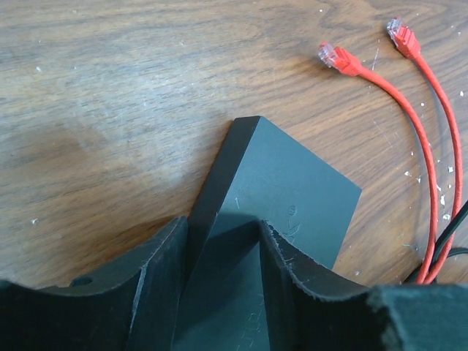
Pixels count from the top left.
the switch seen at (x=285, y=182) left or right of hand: Right
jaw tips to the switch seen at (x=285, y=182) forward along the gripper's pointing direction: 25 mm
